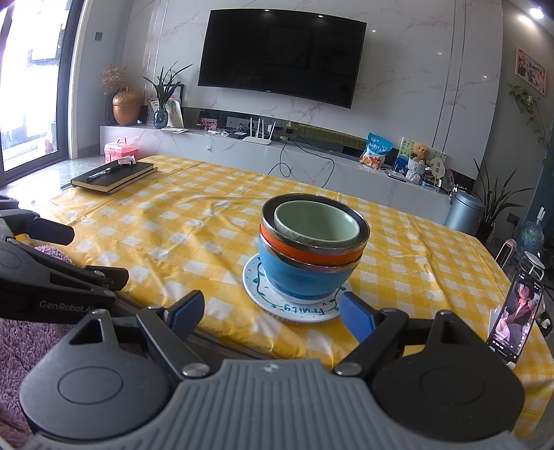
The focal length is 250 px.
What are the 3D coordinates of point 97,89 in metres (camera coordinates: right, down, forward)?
(-1.828, -1.498, 1.940)

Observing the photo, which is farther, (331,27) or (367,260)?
(331,27)

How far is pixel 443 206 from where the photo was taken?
5.348 ft

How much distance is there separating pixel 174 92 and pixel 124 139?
0.619 meters

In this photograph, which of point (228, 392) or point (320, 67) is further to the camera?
point (320, 67)

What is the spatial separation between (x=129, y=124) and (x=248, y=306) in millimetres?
2535

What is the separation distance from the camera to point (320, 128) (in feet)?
6.271

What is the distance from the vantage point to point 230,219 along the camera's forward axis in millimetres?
518

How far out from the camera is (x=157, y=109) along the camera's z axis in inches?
78.09

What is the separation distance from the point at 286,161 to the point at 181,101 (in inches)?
46.93

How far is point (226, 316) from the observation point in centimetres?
30.0

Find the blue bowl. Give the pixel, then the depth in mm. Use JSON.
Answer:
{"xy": [294, 273], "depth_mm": 277}

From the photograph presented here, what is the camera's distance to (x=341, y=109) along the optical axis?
5.823 feet

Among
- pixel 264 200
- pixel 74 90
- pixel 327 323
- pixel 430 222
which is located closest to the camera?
pixel 327 323

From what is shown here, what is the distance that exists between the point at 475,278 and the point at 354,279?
349mm

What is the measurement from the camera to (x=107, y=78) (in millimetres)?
1785

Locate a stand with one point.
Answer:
(511,365)

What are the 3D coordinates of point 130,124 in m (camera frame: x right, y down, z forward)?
(-1.400, -1.072, 2.121)

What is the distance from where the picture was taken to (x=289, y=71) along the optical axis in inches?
65.42
